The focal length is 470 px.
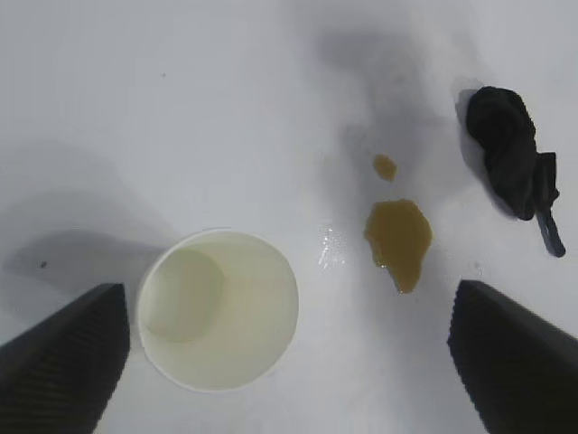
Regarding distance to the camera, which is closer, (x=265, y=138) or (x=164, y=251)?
(x=164, y=251)

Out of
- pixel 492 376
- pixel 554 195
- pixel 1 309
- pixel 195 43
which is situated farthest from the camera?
pixel 554 195

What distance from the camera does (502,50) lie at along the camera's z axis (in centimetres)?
41.5

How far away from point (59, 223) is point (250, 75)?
0.479 feet

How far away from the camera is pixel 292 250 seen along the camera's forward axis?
0.303 metres

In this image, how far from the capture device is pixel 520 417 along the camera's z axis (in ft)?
0.306

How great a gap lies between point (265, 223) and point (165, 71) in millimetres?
109

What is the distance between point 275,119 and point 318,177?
4.9cm

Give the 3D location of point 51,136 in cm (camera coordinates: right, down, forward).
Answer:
(-12.8, -3.6, 24.6)

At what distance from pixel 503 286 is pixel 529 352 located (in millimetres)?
323

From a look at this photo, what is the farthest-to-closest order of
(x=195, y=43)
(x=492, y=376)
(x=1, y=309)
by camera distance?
(x=195, y=43), (x=1, y=309), (x=492, y=376)

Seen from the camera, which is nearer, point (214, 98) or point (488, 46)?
point (214, 98)

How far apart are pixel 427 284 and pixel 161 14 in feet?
0.851

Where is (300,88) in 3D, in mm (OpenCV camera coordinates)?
(4, -80, 321)

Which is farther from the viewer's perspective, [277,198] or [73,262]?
[277,198]

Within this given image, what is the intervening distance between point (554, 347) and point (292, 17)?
289 millimetres

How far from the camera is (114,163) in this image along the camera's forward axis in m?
0.259

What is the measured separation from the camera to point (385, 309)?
331 millimetres

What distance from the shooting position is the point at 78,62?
0.257 meters

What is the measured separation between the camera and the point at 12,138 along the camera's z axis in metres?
0.238

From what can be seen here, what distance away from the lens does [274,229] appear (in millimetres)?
299

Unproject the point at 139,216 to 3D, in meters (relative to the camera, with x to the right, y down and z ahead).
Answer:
(-0.087, 0.006, 0.262)

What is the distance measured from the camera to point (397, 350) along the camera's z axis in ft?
1.090
